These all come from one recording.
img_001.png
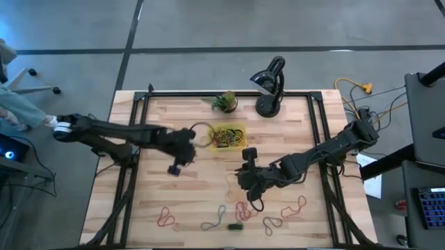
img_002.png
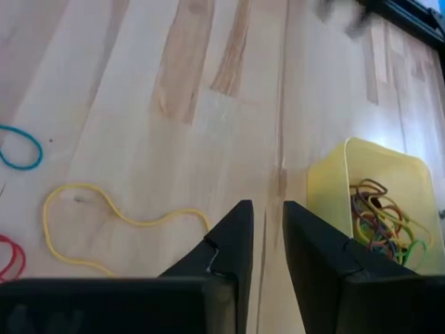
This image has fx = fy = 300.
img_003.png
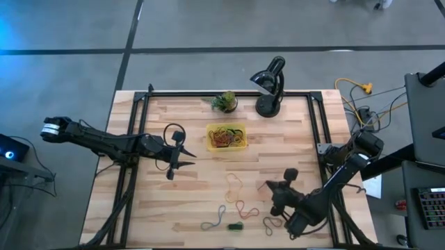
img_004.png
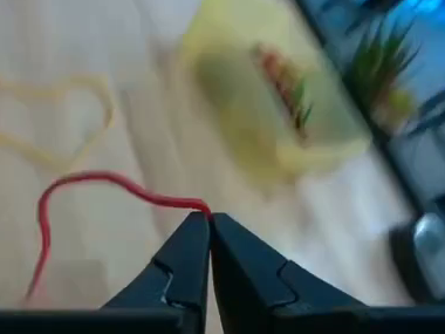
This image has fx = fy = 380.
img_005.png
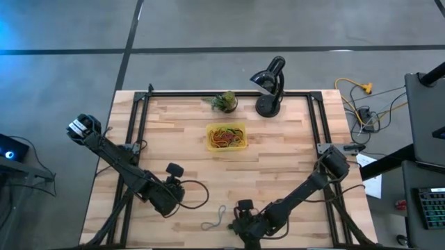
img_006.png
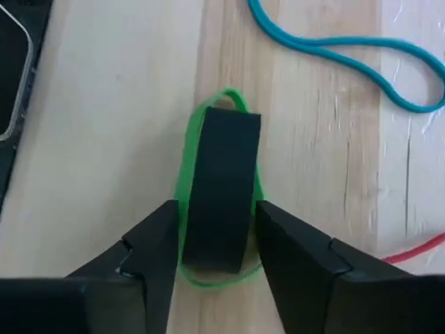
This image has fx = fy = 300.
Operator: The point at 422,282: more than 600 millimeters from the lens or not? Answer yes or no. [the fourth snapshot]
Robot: no
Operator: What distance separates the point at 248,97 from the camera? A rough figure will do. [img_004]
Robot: The point at 248,97 sits about 318 millimeters away.
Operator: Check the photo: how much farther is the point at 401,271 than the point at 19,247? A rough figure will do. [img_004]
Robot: 230 millimeters behind.
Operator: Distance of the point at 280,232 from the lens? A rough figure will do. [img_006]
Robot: The point at 280,232 sits about 87 millimeters away.
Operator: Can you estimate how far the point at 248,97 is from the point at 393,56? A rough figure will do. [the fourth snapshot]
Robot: Straight line: 225 millimeters.
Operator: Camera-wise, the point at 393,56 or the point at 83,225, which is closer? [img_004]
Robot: The point at 83,225 is closest.
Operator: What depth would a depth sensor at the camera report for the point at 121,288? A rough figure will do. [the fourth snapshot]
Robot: 215 millimeters.
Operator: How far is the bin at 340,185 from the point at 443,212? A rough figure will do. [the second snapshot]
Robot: Close to 252 millimeters.
